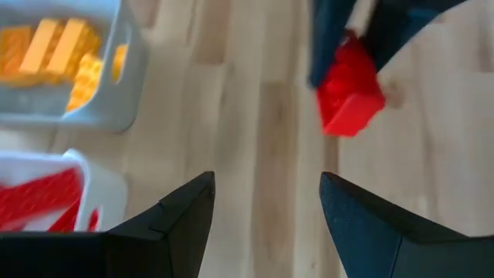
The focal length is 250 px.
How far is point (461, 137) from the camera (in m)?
0.262
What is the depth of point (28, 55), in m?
0.259
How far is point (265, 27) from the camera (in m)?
0.302
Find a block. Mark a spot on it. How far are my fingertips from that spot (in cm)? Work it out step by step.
Where the fingertips would meet: pixel (272, 185), depth ≈ 11.0 cm
Block: pixel (351, 96), depth ≈ 12.6 cm
Ahead = object depth − fingertip depth = 12.6 − 11.0 = 1.6 cm
Right of the fingertips ≈ 4.2 cm
Down from the fingertips ≈ -4.2 cm
Total distance = √(ahead² + right² + down²) = √(1.6² + 4.2² + (-4.2)²) = 6.2 cm
